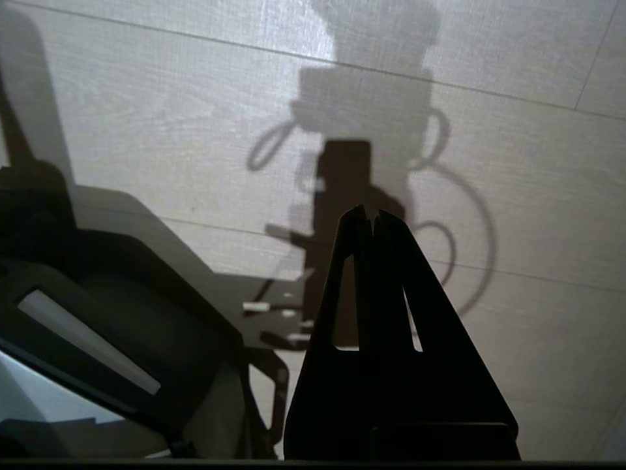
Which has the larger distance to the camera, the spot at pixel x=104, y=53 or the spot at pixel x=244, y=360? The spot at pixel x=244, y=360.
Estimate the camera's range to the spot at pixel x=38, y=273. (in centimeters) Roughly 31.6 cm.
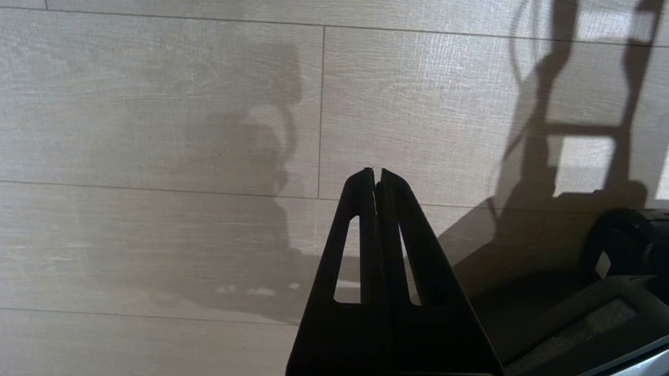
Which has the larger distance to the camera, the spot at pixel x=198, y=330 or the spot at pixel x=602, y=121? The spot at pixel x=198, y=330.
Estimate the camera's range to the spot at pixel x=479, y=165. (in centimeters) Roughly 48.6 cm.
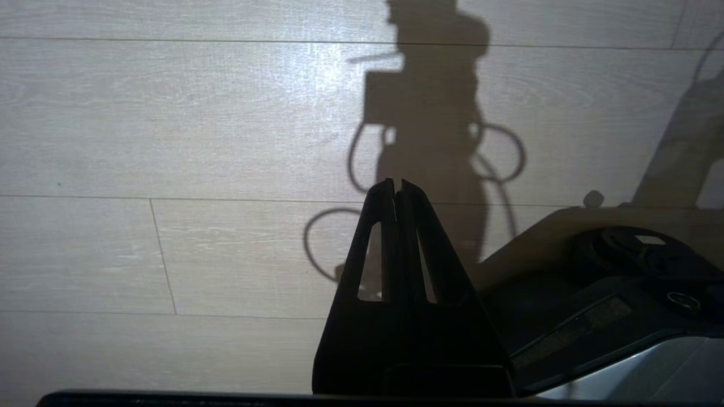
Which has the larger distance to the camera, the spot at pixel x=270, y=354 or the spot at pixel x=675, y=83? The spot at pixel x=270, y=354.
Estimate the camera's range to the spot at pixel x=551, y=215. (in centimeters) Roughly 51.9 cm.
